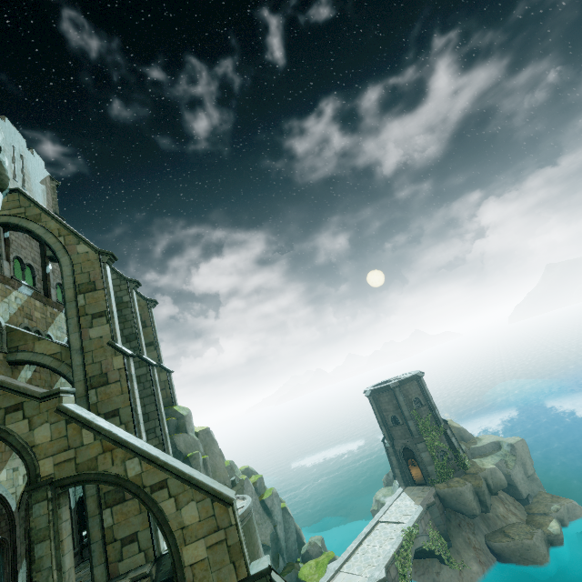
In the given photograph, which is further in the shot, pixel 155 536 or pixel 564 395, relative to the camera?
pixel 564 395

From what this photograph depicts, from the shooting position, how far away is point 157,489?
33.3ft

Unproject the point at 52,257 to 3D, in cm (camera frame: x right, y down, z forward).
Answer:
(-1739, -242, 2120)

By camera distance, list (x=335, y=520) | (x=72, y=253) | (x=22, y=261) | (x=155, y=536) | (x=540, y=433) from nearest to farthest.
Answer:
(x=155, y=536) → (x=72, y=253) → (x=22, y=261) → (x=335, y=520) → (x=540, y=433)

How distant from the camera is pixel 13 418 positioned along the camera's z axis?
10.4 m

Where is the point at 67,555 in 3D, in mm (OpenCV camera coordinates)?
(-7252, 8582, 9453)

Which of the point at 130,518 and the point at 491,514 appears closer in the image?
the point at 130,518

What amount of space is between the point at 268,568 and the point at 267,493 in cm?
1794

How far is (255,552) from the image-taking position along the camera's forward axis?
581 inches

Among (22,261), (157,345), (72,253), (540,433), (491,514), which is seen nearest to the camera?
(72,253)

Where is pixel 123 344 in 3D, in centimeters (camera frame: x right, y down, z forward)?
(-1133, 359, 1966)

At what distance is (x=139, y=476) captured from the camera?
33.6 feet

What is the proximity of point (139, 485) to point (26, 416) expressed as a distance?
4772mm

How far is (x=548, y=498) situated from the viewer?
27.2 metres

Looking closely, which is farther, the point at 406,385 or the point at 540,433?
the point at 540,433

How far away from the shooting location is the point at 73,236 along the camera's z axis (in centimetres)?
1750

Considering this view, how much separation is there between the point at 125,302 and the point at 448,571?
32.7 m

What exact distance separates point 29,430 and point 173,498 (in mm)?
5648

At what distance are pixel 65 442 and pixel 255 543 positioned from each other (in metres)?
10.9

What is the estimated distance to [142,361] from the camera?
19.4 metres

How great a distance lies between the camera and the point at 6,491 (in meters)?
12.6

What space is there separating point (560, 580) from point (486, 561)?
4917 millimetres

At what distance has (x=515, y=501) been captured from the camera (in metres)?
27.5
